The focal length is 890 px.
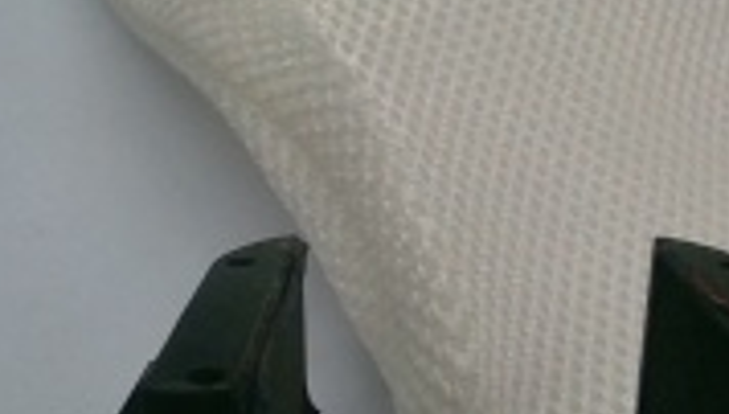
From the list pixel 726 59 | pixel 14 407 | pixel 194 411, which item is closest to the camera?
pixel 194 411

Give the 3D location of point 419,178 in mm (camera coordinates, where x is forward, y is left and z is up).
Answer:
(169, -11, 5)

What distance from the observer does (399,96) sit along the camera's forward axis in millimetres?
179

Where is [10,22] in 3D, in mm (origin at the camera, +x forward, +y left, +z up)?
(233, 91, 47)

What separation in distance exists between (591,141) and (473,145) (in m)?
0.028

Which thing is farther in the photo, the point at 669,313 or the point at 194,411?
the point at 669,313

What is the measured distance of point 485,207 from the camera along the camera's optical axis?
172 millimetres

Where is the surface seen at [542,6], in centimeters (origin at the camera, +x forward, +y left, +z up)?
(20.1, -4.0, 4.5)

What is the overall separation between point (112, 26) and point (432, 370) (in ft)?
0.447

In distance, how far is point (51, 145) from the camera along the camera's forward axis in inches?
8.00

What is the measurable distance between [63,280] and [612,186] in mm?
113

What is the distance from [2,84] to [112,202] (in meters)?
0.050

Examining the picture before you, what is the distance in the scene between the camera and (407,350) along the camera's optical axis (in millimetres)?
151

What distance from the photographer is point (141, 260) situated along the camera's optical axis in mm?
182

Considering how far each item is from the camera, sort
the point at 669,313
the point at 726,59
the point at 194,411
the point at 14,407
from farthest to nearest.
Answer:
the point at 726,59
the point at 14,407
the point at 669,313
the point at 194,411

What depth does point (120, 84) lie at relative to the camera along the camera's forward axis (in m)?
0.219

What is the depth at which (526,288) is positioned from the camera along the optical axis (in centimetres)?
16.3

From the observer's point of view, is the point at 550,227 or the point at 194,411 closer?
the point at 194,411

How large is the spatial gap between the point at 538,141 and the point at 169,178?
8.1cm

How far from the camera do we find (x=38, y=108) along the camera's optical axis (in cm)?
21.1

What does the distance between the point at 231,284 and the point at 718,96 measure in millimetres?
149

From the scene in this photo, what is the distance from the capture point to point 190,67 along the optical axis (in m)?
0.193

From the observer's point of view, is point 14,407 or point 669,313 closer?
point 669,313
